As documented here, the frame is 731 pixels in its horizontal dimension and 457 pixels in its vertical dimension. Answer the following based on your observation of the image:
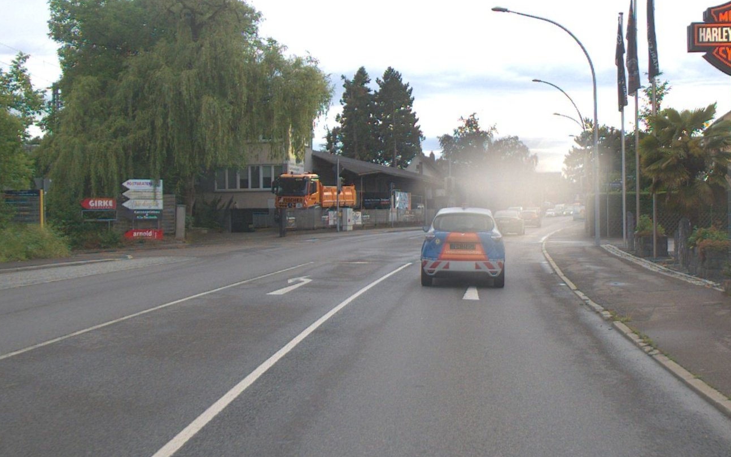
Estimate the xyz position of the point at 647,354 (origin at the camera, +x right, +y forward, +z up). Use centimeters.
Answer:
(296, 944, -127)

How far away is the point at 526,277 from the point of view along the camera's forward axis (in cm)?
1989

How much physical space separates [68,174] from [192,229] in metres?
9.48

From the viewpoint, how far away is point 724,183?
23309 millimetres

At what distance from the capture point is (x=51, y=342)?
1020 centimetres

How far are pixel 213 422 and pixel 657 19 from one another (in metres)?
22.0

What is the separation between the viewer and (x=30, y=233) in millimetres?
29526

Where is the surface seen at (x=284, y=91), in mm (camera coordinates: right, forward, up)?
(-4215, 48192, 6868)

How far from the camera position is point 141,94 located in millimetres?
46594

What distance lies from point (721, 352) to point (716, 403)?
7.24 ft

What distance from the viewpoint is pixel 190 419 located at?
21.4 ft

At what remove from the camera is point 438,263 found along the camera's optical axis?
17.5 m

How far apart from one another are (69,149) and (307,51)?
14367mm

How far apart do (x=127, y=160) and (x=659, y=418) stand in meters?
42.4

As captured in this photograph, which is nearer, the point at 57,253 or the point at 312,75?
the point at 57,253

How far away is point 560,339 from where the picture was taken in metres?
10.6

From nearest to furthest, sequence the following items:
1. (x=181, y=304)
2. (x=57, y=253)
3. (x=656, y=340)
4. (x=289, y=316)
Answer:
(x=656, y=340), (x=289, y=316), (x=181, y=304), (x=57, y=253)

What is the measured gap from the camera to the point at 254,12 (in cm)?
4770

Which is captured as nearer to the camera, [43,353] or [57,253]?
[43,353]

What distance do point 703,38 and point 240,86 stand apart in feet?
104

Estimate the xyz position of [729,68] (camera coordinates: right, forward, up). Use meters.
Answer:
(7.20, 17.51, 3.03)

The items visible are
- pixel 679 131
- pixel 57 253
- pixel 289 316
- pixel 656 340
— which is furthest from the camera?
pixel 57 253

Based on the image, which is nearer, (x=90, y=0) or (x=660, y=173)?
(x=660, y=173)
